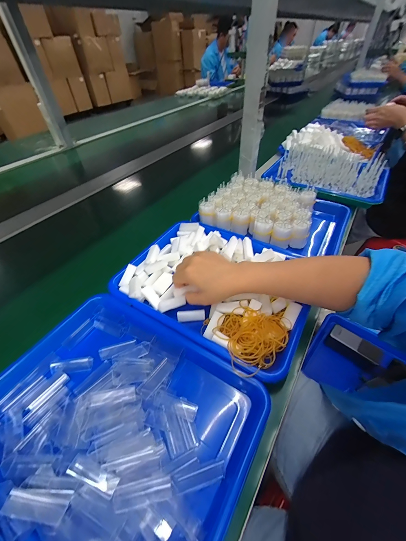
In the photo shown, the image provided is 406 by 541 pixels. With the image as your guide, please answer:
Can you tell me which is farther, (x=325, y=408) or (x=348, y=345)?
(x=348, y=345)

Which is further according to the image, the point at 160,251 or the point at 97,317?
the point at 160,251

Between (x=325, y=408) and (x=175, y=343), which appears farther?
(x=325, y=408)

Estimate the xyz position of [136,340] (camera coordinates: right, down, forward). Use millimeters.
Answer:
(-104, 108, 356)

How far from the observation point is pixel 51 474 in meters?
0.245

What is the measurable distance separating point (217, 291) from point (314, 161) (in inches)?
26.08

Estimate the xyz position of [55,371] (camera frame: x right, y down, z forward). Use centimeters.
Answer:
(-21.6, 14.9, 33.7)

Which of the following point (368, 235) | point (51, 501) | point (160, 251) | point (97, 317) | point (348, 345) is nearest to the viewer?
point (51, 501)

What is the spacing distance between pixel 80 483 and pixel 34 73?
50.65 inches

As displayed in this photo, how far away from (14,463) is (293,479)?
418 millimetres

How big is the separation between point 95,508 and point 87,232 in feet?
4.834

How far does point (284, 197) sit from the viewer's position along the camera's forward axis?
0.547 meters

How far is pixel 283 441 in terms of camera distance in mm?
424

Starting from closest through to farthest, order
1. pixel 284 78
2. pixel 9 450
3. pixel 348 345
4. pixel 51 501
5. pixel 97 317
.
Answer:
1. pixel 51 501
2. pixel 9 450
3. pixel 97 317
4. pixel 348 345
5. pixel 284 78

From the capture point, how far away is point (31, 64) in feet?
2.864

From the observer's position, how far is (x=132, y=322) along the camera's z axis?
381 millimetres

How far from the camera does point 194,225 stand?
52.5 cm

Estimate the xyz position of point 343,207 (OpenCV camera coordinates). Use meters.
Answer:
(0.361, -0.161, 0.595)

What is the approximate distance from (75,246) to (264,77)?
1.373 m

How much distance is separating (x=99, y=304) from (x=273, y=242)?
378 millimetres

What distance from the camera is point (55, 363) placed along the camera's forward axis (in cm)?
34.4

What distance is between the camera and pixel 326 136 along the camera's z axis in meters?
0.863

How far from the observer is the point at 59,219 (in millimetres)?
1366
